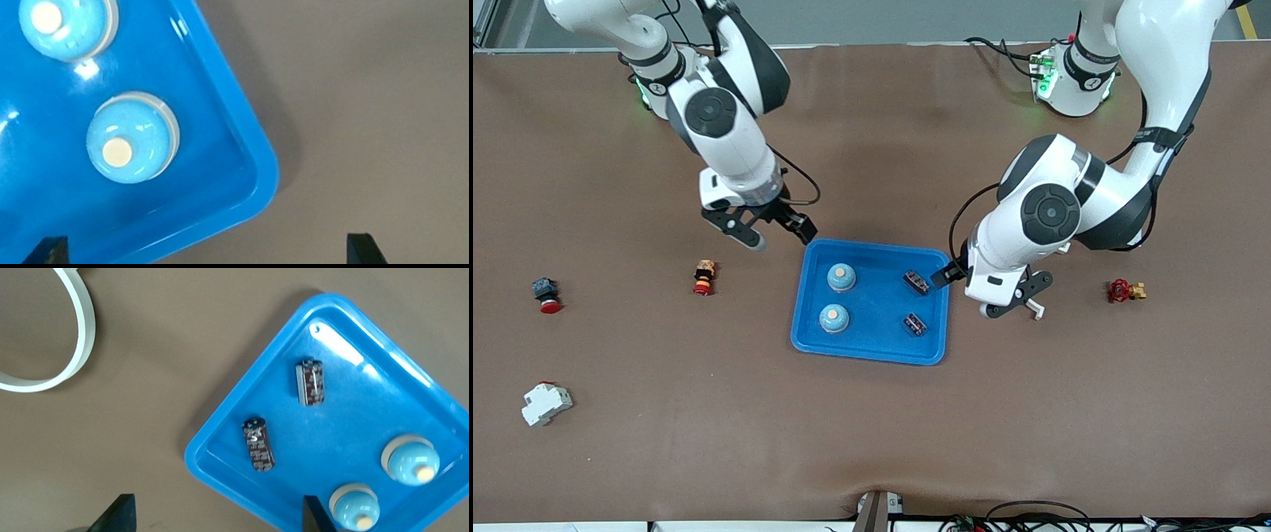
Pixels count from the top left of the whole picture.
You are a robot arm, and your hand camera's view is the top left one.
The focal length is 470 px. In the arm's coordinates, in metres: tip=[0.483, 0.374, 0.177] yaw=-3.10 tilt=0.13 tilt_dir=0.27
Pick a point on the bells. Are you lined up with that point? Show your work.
Bells: pixel (131, 138)
Going straight down, the gripper lands at: (248, 128)
Offset right in the image ~ -0.078 m
Offset up in the image ~ -0.006 m
Image right, in the arm's axes = (cos(yaw), sin(yaw)) = (cos(-3.10), sin(-3.10)) = (-0.999, -0.042)
Image up, in the arm's axes = (-sin(yaw), cos(yaw)) = (0.042, -0.999)
Move = offset right * image right + offset up * image up = -0.078 * (-0.999, -0.042) + (-0.006) * (0.042, -0.999) = (0.078, 0.009) m
New position = tip + move = (0.483, 0.374) + (0.078, 0.009) = (0.561, 0.383) m
Length of the move = sqrt(0.078**2 + 0.009**2) = 0.079 m
Lined up (within 0.02 m)? 0.079 >= 0.02, so no
